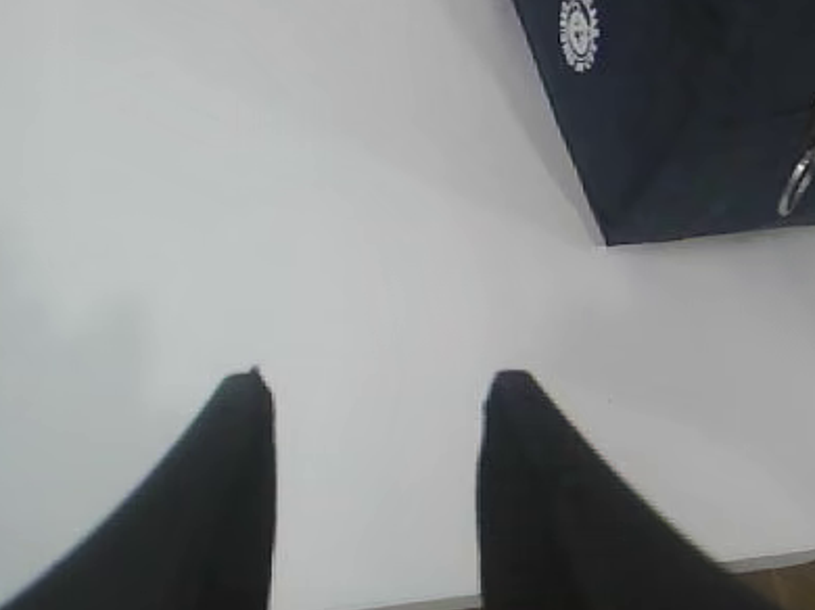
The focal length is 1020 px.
Q1. Is the small white round logo left or right of the robot hand? Tell me briefly.
A1. Right!

Q2. How far does the TCP still need to travel forward to reach the level of the small white round logo? [centimetres] Tell me briefly.
A2. 31.5 centimetres forward.

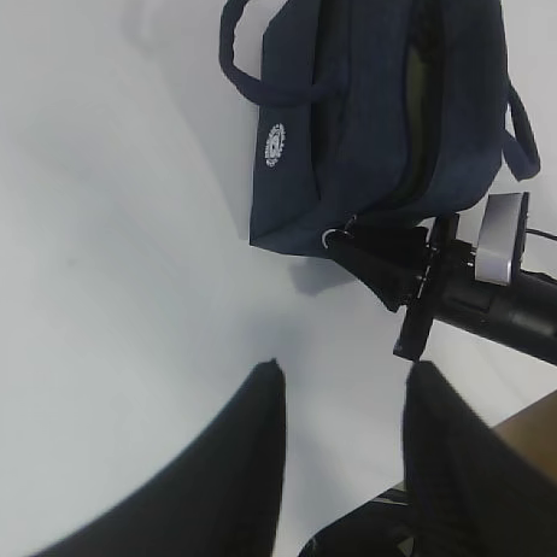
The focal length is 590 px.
Q3. Is the pale green strip at pixel (414, 112) left or right of the robot hand? Tell me briefly.
A3. Right!

Q4. How far does the TCP still need to travel forward to reach the level of the pale green strip at pixel (414, 112)? [centimetres] Tell me briefly.
A4. 20.9 centimetres forward.

